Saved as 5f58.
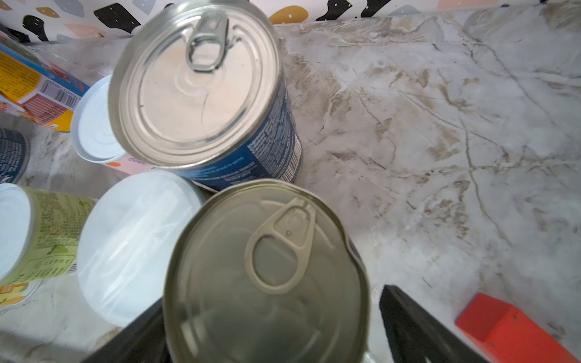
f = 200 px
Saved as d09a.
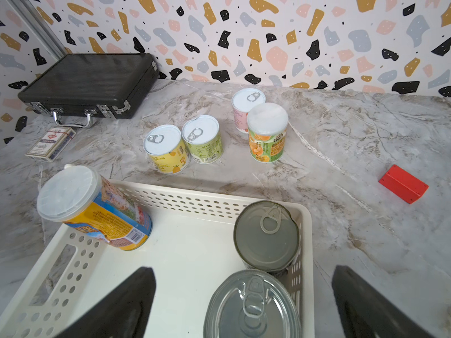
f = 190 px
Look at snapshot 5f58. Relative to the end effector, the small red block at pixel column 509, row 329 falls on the right.
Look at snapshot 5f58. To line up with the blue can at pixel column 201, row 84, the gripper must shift left.
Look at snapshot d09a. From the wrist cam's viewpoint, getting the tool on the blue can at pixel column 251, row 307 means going down.
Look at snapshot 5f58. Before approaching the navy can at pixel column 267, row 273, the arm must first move 7 mm left and 29 mm up.
